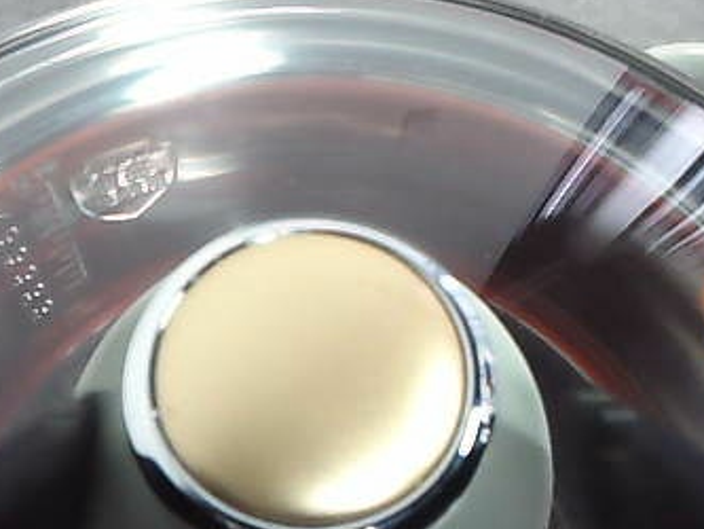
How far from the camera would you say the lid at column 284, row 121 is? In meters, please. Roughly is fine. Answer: 0.22 m
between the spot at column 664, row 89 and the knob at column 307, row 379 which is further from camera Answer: The spot at column 664, row 89
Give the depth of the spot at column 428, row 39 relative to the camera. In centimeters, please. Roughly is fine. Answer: 22 cm
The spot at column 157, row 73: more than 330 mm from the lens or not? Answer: No
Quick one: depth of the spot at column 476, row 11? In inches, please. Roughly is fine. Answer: 9 in
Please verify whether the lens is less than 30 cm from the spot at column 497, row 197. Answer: Yes
